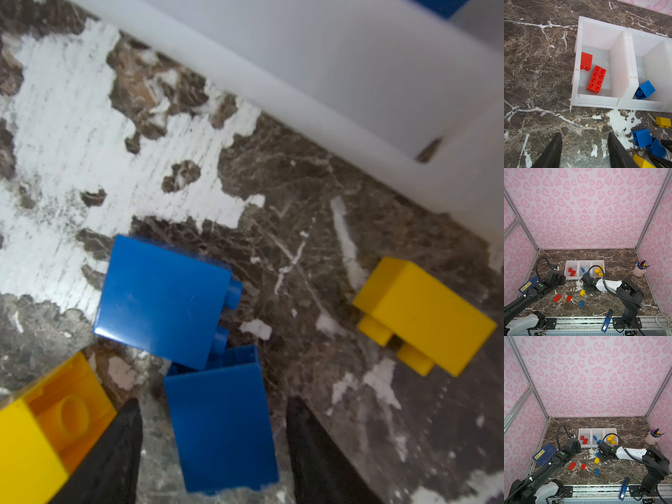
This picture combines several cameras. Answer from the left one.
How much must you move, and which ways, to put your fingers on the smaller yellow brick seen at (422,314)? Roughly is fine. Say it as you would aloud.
right by six centimetres, up by three centimetres, forward by one centimetre
